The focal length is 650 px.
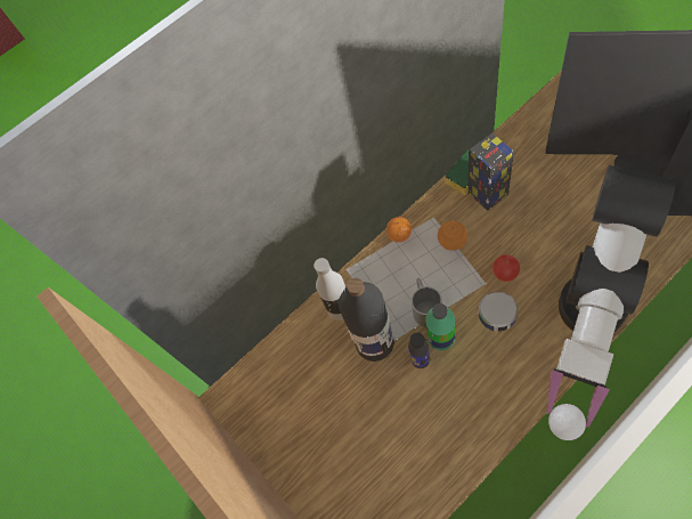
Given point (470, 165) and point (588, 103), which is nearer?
point (588, 103)

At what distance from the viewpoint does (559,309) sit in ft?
4.626

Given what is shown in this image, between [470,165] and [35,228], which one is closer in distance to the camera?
[35,228]

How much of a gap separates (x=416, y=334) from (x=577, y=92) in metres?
0.579

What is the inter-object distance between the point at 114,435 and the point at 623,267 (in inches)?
69.03

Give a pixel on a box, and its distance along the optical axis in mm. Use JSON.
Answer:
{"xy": [489, 171], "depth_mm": 1415}

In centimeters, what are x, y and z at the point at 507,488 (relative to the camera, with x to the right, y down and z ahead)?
(49.4, 69.8, 193.9)

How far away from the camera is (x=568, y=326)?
139.2cm

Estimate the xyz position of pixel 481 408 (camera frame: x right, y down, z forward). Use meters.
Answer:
(0.287, 0.315, 1.348)

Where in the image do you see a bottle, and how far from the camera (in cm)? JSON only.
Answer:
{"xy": [330, 288], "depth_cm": 135.1}

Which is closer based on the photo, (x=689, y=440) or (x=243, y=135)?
(x=243, y=135)

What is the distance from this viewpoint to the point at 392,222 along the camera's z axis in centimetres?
152.1

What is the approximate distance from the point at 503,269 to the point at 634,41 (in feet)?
1.728

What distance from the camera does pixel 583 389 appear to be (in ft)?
6.679

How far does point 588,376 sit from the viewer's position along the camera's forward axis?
1199 mm

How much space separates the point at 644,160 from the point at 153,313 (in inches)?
51.40

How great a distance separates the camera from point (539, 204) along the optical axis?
1.545m

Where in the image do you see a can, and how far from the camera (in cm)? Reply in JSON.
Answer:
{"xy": [497, 311], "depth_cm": 140.2}

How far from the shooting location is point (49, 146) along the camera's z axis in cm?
119.9

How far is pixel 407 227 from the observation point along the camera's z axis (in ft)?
4.978
